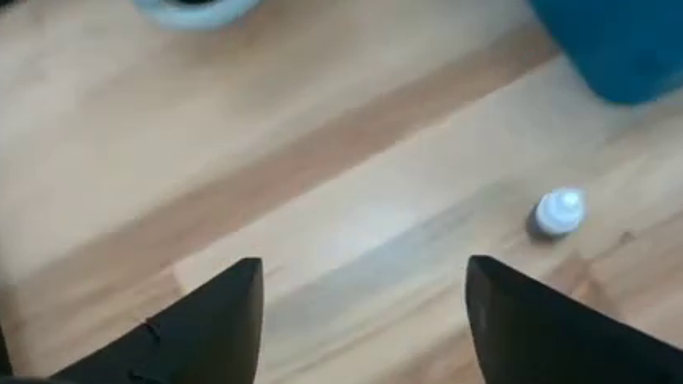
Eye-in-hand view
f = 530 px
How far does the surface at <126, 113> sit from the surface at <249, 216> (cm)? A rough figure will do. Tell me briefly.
The Euclidean distance from the surface at <249, 216> to the surface at <126, 113> measures 11 cm.

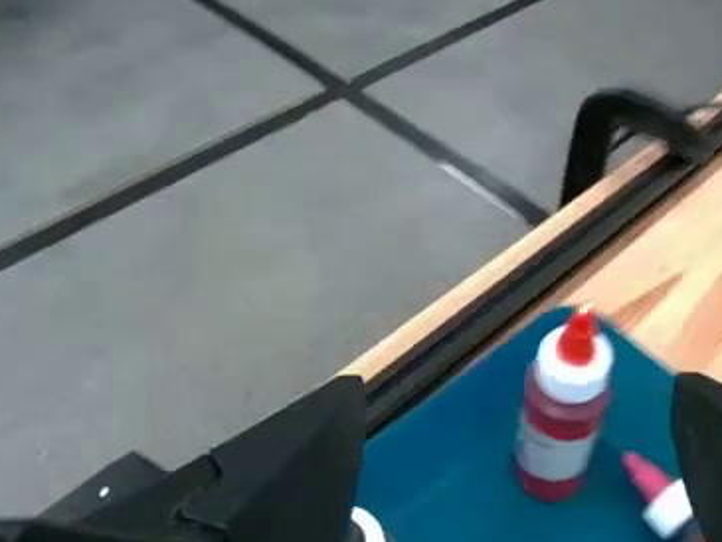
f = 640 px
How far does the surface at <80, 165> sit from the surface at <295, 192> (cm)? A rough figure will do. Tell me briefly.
The Euclidean distance from the surface at <295, 192> to the surface at <80, 165> measures 64 cm.

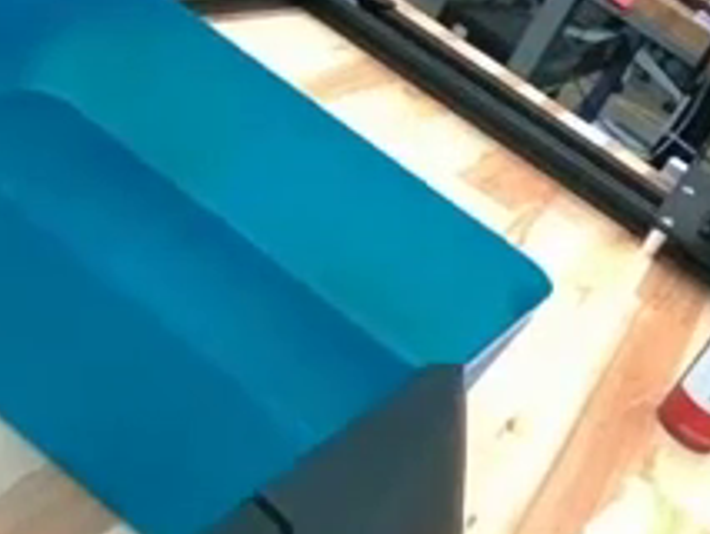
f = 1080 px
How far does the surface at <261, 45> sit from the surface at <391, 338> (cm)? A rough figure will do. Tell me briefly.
The Euclidean distance from the surface at <391, 338> to the surface at <261, 45> measures 30 cm.

